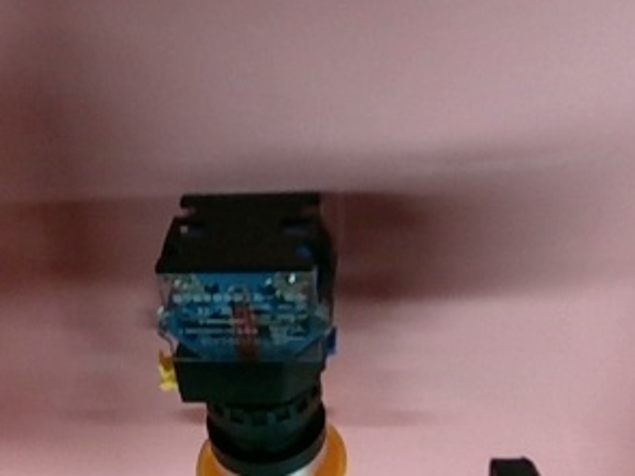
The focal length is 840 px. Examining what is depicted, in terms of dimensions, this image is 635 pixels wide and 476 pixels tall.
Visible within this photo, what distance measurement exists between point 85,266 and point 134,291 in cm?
1.4

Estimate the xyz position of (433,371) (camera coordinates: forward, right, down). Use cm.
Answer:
(22.7, 3.1, 3.5)

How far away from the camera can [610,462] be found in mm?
245

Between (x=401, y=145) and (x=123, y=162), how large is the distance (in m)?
0.064

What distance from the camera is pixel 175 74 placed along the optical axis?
0.176 meters

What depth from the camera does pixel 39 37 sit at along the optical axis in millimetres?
172

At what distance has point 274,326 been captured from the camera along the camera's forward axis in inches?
7.00

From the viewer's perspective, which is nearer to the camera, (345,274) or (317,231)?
(317,231)

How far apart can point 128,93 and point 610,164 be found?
0.352 feet

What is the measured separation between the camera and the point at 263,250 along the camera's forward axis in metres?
0.177

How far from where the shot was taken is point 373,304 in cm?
21.4

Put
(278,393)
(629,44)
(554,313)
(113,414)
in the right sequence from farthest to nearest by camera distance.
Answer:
(113,414) → (554,313) → (278,393) → (629,44)

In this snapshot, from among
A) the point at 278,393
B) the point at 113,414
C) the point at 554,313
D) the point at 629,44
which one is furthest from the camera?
the point at 113,414

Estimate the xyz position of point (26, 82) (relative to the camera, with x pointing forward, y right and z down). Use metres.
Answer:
(0.179, -0.064, -0.034)

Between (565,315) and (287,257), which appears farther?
(565,315)

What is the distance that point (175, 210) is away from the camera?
0.652 feet

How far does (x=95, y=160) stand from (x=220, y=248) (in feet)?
0.127

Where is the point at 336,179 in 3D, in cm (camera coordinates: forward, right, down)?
(19.1, 0.4, -1.4)

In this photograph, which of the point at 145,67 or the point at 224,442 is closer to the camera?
the point at 145,67

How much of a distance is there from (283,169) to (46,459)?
0.131m

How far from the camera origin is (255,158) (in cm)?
18.8

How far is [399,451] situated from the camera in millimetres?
248

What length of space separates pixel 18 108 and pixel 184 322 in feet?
0.198
